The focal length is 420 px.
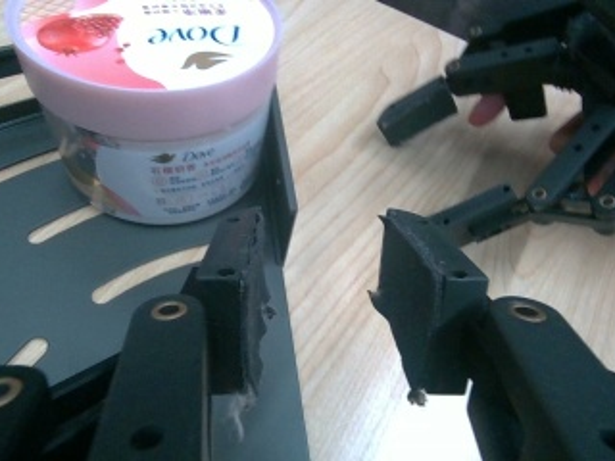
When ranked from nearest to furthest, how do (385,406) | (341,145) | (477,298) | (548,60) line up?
1. (477,298)
2. (385,406)
3. (548,60)
4. (341,145)

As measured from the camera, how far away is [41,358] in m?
0.139

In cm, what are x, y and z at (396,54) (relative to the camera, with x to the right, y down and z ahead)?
(6.4, -12.8, 30.6)

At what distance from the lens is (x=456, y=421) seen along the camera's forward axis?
0.512 ft

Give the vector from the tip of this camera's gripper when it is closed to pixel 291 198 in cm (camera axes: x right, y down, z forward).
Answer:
(-0.9, -1.9, 3.9)

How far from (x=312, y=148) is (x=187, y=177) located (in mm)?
90

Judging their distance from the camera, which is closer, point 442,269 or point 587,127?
point 442,269

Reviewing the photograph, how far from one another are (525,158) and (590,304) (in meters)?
0.098

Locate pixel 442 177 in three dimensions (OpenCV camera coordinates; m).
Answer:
(0.075, -0.029, 0.235)

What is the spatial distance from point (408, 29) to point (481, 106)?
146mm

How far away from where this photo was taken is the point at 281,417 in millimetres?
143

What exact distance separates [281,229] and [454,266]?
10.1cm

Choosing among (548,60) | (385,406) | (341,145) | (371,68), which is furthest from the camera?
(371,68)

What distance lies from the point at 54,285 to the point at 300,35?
23.4 cm

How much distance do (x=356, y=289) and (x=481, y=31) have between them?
0.479 ft

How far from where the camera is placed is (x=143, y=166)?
0.147 metres

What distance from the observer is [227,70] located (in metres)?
0.138

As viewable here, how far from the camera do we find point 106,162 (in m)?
0.147

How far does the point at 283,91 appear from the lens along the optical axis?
0.255 m

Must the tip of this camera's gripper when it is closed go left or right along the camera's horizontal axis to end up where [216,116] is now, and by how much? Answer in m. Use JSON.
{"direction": "left", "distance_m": 0.035}

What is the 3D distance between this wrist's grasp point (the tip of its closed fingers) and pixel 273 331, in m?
0.059

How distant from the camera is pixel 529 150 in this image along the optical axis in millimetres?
265

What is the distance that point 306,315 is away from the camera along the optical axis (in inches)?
6.67

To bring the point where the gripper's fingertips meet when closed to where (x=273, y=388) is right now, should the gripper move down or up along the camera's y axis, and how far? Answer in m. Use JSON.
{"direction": "down", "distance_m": 0.049}

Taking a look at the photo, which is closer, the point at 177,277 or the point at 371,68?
the point at 177,277

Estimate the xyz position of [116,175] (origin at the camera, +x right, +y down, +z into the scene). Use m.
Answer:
(-0.072, -0.020, 0.152)
